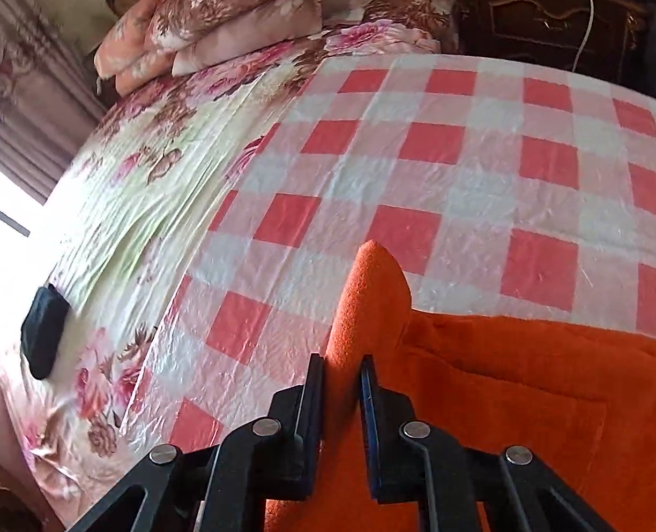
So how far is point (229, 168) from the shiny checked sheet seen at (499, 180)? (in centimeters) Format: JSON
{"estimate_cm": 50.6}
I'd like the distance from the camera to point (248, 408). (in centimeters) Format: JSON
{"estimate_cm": 24.4}
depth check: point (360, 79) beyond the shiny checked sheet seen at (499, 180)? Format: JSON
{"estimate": true}
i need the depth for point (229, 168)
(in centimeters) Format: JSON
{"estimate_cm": 60.6}
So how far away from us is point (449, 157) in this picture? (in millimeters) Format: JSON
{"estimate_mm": 277}
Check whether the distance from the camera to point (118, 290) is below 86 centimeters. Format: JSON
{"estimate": true}
